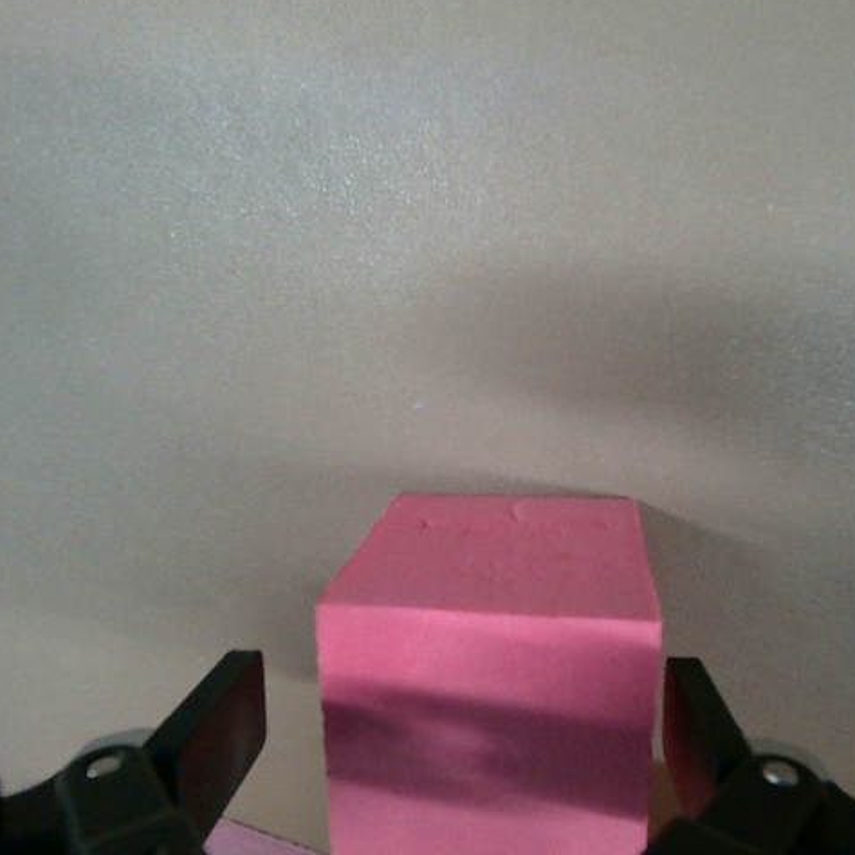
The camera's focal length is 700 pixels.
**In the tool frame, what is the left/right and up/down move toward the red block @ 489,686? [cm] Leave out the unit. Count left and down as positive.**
-0.7, -2.2

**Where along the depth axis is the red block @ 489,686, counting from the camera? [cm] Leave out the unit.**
12.0

